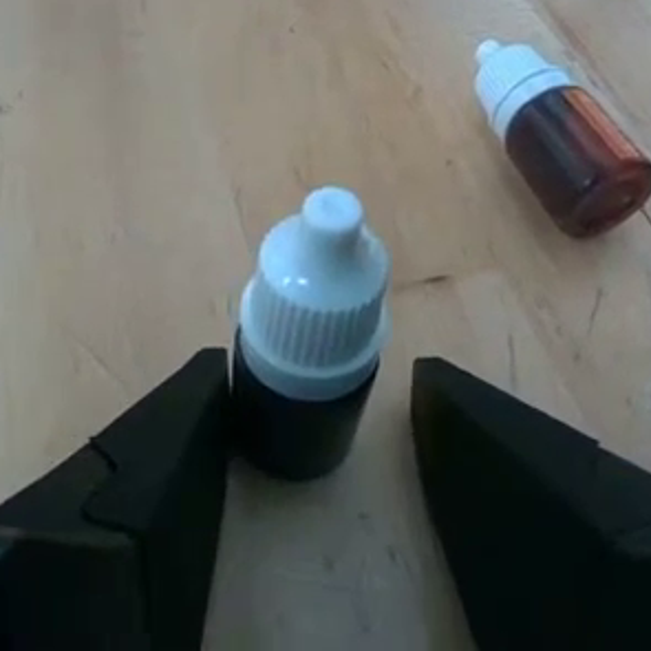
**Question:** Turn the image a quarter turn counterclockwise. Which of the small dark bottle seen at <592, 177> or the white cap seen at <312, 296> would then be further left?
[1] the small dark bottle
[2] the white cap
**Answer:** 1

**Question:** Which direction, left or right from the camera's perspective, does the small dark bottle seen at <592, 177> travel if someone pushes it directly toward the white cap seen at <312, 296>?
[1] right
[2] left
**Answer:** 2

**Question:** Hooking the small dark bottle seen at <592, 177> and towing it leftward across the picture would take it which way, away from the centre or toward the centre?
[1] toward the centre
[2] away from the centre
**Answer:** 1

